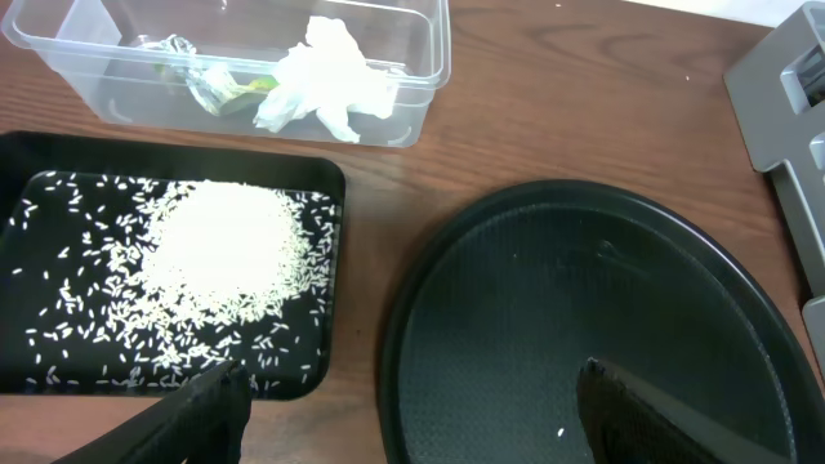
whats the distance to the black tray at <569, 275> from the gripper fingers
about 30.9 centimeters

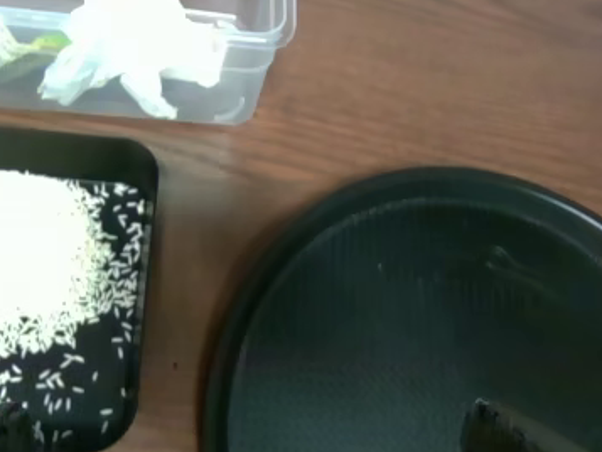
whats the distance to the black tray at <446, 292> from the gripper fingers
about 30.7 centimeters

